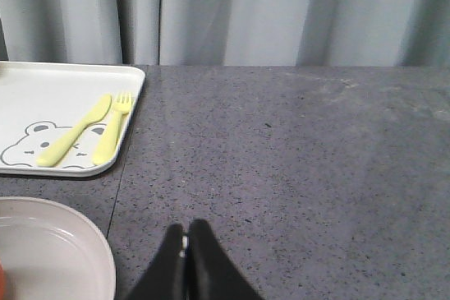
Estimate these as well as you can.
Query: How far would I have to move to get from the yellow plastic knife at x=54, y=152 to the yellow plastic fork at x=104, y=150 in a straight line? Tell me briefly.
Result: Just about 2.1 in.
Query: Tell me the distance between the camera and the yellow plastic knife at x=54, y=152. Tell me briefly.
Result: Roughly 17.2 in from the viewpoint.
